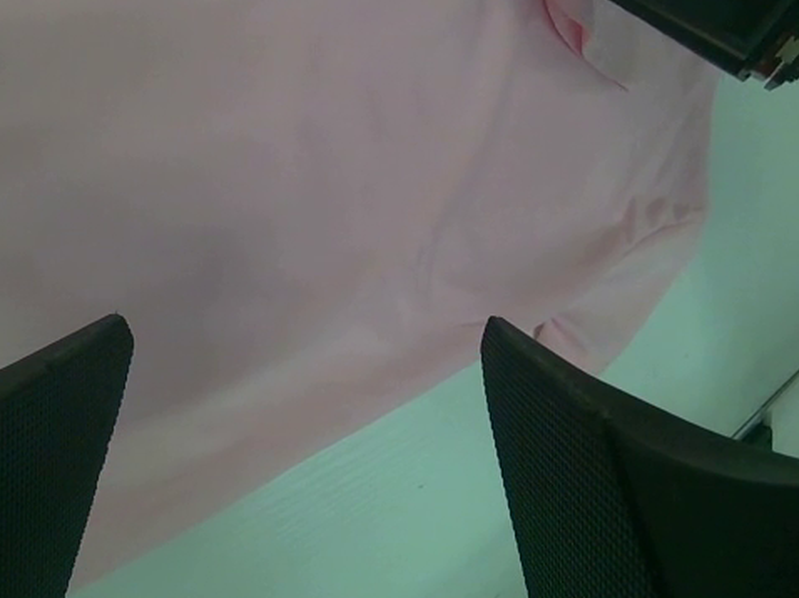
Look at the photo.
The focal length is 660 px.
| end effector tip to the pink cloth seen at (278, 116) distance | 14.9 cm. |
